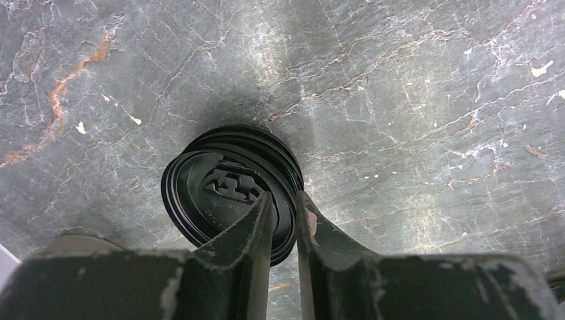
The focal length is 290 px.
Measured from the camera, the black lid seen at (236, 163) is 7 inches away.
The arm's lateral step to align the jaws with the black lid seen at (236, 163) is 1 inch left.
